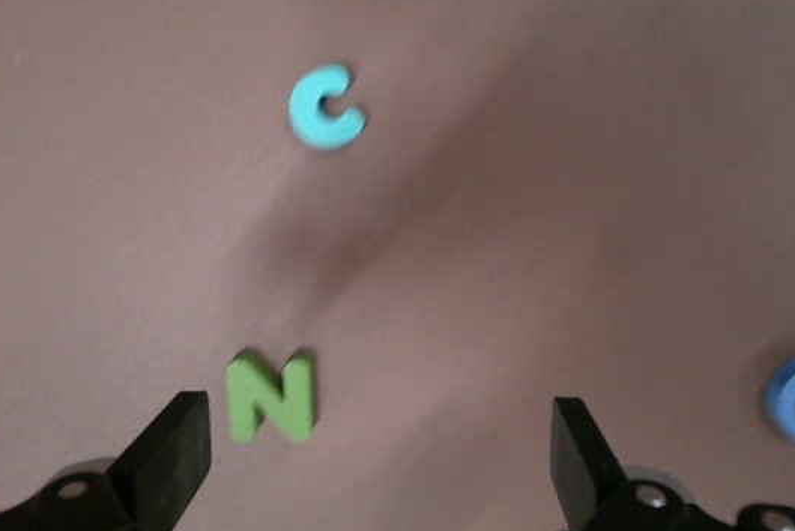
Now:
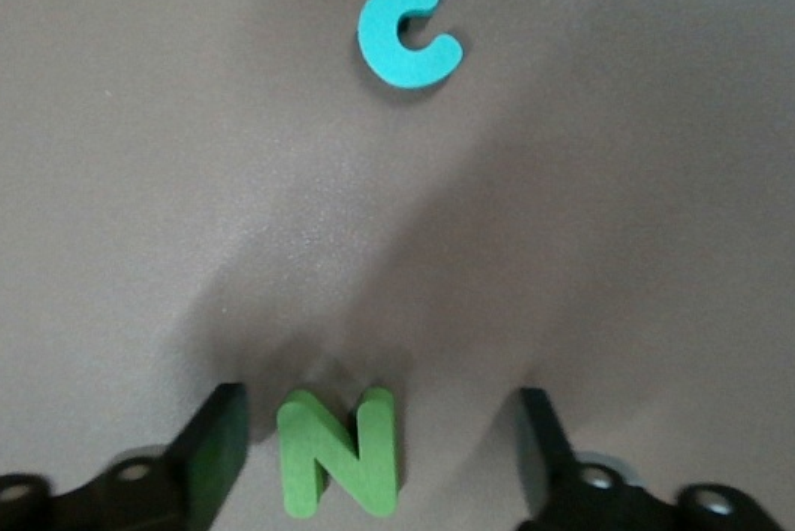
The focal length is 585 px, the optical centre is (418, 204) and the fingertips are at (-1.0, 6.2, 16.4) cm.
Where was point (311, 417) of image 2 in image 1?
[251, 375]
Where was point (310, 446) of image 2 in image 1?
[249, 395]
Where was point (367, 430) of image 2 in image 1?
[291, 383]
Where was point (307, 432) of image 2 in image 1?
[247, 385]
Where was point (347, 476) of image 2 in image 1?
[276, 414]
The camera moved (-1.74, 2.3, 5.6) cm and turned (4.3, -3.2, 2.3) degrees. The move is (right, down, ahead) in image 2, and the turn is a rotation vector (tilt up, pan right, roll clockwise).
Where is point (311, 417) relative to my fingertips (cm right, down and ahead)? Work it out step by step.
In image 1: (251, 375)
Lens distortion: small
Corrected for the turn = (251, 375) rotated by (-4.3, 3.2, -2.3) degrees = (290, 427)
Disparity in x = 290 − 311 = -21 px
Pixels from centre = 290 − 418 = -128 px
Depth = (focal length × move right − pixels from centre × move ahead) ÷ disparity = (585 × (-1.74) − (-128) × 5.6) ÷ (-21) = (-1017.9 − (-716.8)) ÷ (-21) = -301.1 ÷ (-21) = 14.3 cm
Right of the camera = (x − centre x) × depth ÷ focal length = (311 − 418) × 14.3 ÷ 585 = -2.6 cm
Down from the camera = (y − centre y) × depth ÷ focal length = (417 − 204) × 14.3 ÷ 585 = 5.2 cm
From the fingertips = (right, down, depth) − fingertips = (-2.6, 5.2, 14.3) − (-1.0, 6.2, 16.4) = (-1.6, -1.0, -2.1) cm
Is that point where the fingertips would close? maybe
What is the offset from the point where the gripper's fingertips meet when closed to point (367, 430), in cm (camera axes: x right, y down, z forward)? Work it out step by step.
In image 1: (291, 383)
Lens distortion: small
Corrected for the turn = (291, 383) rotated by (-4.3, 3.2, -2.3) degrees = (330, 435)
Disparity in x = 330 − 367 = -37 px
Pixels from centre = 330 − 418 = -88 px
Depth = (focal length × move right − pixels from centre × move ahead) ÷ disparity = (585 × (-1.74) − (-88) × 5.6) ÷ (-37) = (-1017.9 − (-492.8)) ÷ (-37) = -525.1 ÷ (-37) = 14.2 cm
Right of the camera = (x − centre x) × depth ÷ focal length = (367 − 418) × 14.2 ÷ 585 = -1.2 cm
Down from the camera = (y − centre y) × depth ÷ focal length = (430 − 204) × 14.2 ÷ 585 = 5.5 cm
From the fingertips = (right, down, depth) − fingertips = (-1.2, 5.5, 14.2) − (-1.0, 6.2, 16.4) = (-0.2, -0.7, -2.2) cm
Is that point where the fingertips would close? yes
